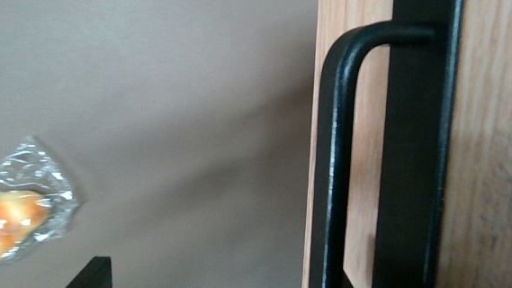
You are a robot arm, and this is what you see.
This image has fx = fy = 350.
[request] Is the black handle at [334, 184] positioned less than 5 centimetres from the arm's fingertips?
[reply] No
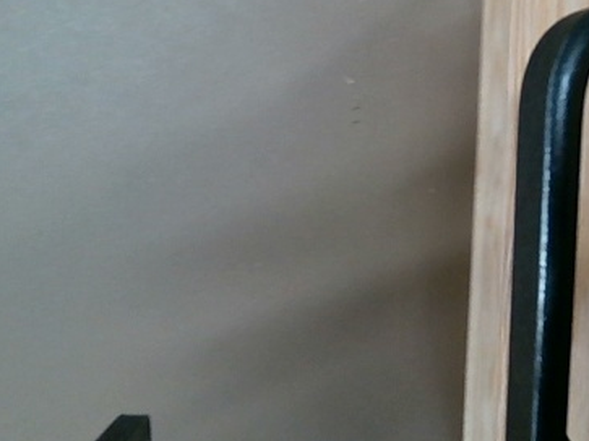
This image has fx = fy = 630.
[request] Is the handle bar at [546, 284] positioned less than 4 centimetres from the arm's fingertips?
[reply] No
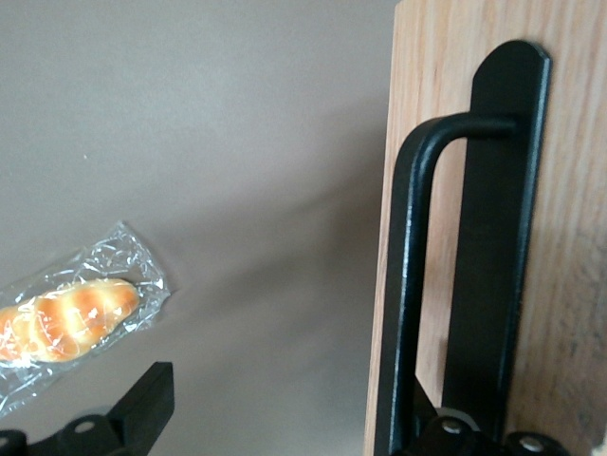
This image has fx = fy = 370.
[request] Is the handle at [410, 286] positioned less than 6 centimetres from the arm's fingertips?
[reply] No
